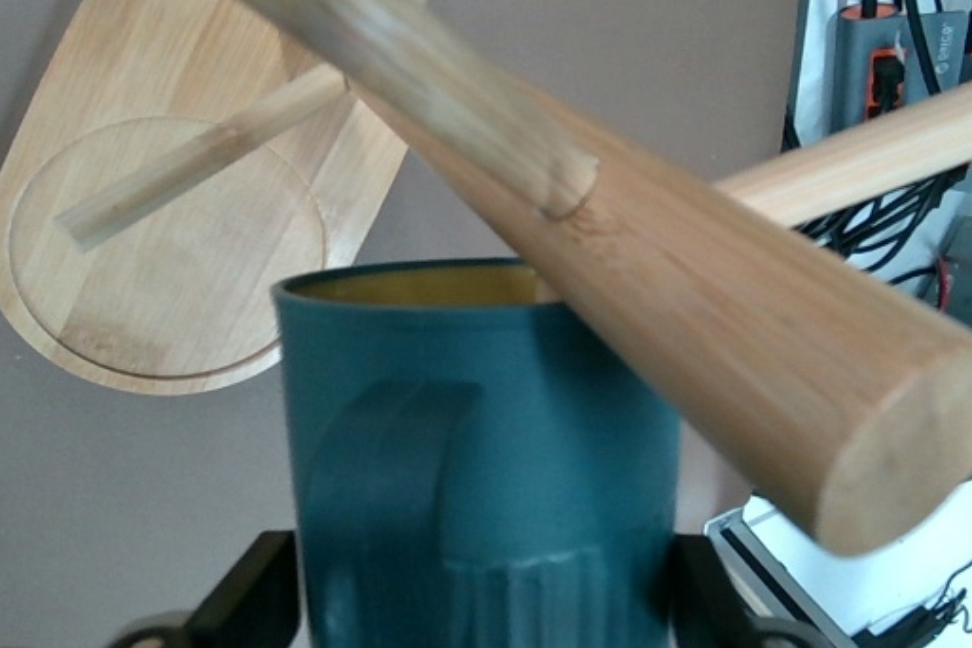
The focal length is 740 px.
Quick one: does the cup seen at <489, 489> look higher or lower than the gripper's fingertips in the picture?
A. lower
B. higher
B
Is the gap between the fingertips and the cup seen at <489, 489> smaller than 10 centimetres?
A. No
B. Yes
B
